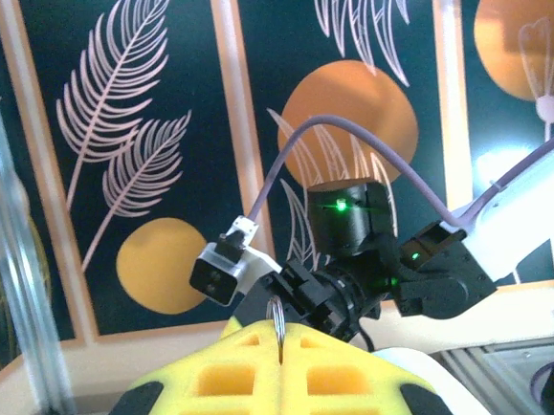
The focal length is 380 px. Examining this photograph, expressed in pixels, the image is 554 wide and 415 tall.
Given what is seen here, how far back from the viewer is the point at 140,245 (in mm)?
674

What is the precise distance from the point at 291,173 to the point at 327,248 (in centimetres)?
33.2

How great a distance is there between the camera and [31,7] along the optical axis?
0.598 meters

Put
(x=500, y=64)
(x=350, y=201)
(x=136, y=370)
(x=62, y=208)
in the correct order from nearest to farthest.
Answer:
(x=350, y=201) → (x=500, y=64) → (x=62, y=208) → (x=136, y=370)

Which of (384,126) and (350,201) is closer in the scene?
(350,201)

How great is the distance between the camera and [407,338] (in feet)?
2.282

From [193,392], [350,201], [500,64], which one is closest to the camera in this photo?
[193,392]

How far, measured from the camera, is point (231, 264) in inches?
12.22

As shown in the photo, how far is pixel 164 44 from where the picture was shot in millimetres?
609

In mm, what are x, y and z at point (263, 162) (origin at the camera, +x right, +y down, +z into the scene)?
(-23, -78, 646)

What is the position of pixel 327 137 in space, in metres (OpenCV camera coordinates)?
(0.085, -0.119, 0.638)

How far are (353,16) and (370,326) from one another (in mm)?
532

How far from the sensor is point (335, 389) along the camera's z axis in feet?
0.238

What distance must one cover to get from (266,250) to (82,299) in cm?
35.4

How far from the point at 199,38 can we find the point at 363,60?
26.8 centimetres

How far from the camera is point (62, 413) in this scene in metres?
0.701

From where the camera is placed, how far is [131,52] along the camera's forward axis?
61.1 centimetres

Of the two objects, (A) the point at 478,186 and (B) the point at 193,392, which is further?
(A) the point at 478,186

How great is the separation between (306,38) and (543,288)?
0.602 metres

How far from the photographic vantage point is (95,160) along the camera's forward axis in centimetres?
64.6

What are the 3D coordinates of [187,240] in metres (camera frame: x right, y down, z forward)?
(-0.160, 0.058, 0.672)

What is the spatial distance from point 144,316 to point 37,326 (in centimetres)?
19.2

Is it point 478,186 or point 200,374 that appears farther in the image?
point 478,186
